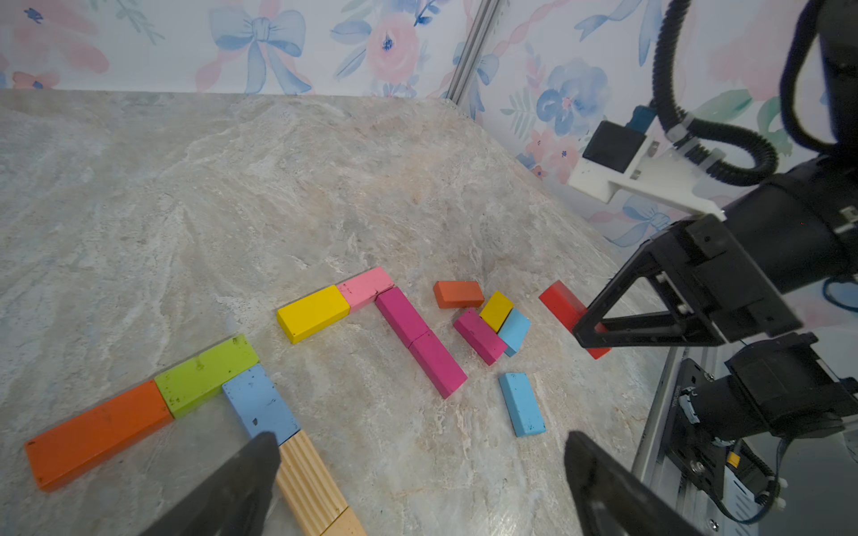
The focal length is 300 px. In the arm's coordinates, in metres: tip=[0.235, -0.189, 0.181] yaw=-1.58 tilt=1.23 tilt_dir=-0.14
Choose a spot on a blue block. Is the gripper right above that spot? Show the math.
Blue block: at (263, 412)
Where the gripper would land: (347, 507)
Error right in the image ≈ -0.067 m
Error up in the image ≈ 0.049 m
Image right, in the arm's axes = (cos(yaw), sin(yaw)) = (cos(-1.58), sin(-1.58)) = (-0.009, -1.000)
Image up, in the arm's axes = (-sin(yaw), cos(yaw)) = (1.000, -0.009)
Move = error right × image right + error up × image up = -0.067 × (-0.009, -1.000) + 0.049 × (1.000, -0.009) = (0.050, 0.067) m
Goal = tip + move = (0.235, -0.189) + (0.050, 0.067) = (0.285, -0.122) m
Distance to move = √(0.050² + 0.067²) = 0.084 m
Lined up (within 0.02 m)? 0.084 ≥ 0.02, so no
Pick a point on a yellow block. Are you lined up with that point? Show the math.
Yellow block: at (305, 317)
Where the gripper would land: (347, 507)
Error right in the image ≈ -0.058 m
Error up in the image ≈ 0.127 m
Image right, in the arm's axes = (cos(yaw), sin(yaw)) = (cos(-1.58), sin(-1.58)) = (-0.009, -1.000)
Image up, in the arm's axes = (-sin(yaw), cos(yaw)) = (1.000, -0.009)
Move = error right × image right + error up × image up = -0.058 × (-0.009, -1.000) + 0.127 × (1.000, -0.009) = (0.128, 0.057) m
Goal = tip + move = (0.235, -0.189) + (0.128, 0.057) = (0.363, -0.132) m
Distance to move = √(0.128² + 0.057²) = 0.140 m
Lined up (within 0.02 m)? 0.140 ≥ 0.02, so no
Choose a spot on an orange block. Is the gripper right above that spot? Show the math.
Orange block: at (85, 441)
Where the gripper would land: (347, 507)
Error right in the image ≈ -0.157 m
Error up in the image ≈ 0.024 m
Image right, in the arm's axes = (cos(yaw), sin(yaw)) = (cos(-1.58), sin(-1.58)) = (-0.009, -1.000)
Image up, in the arm's axes = (-sin(yaw), cos(yaw)) = (1.000, -0.009)
Move = error right × image right + error up × image up = -0.157 × (-0.009, -1.000) + 0.024 × (1.000, -0.009) = (0.025, 0.157) m
Goal = tip + move = (0.235, -0.189) + (0.025, 0.157) = (0.260, -0.032) m
Distance to move = √(0.025² + 0.157²) = 0.159 m
Lined up (within 0.02 m)? 0.159 ≥ 0.02, so no
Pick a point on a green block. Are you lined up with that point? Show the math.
Green block: at (189, 384)
Where the gripper would land: (347, 507)
Error right in the image ≈ -0.120 m
Error up in the image ≈ 0.061 m
Image right, in the arm's axes = (cos(yaw), sin(yaw)) = (cos(-1.58), sin(-1.58)) = (-0.009, -1.000)
Image up, in the arm's axes = (-sin(yaw), cos(yaw)) = (1.000, -0.009)
Move = error right × image right + error up × image up = -0.120 × (-0.009, -1.000) + 0.061 × (1.000, -0.009) = (0.062, 0.119) m
Goal = tip + move = (0.235, -0.189) + (0.062, 0.119) = (0.297, -0.070) m
Distance to move = √(0.062² + 0.119²) = 0.134 m
Lined up (within 0.02 m)? 0.134 ≥ 0.02, so no
